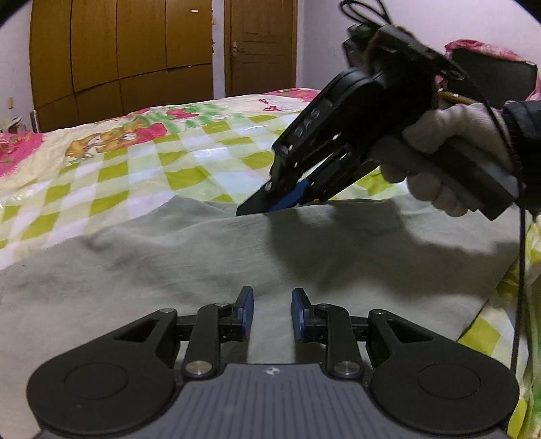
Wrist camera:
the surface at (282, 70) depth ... 2608 mm.
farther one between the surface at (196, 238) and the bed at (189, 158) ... The bed at (189, 158).
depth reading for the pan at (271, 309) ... Not in view.
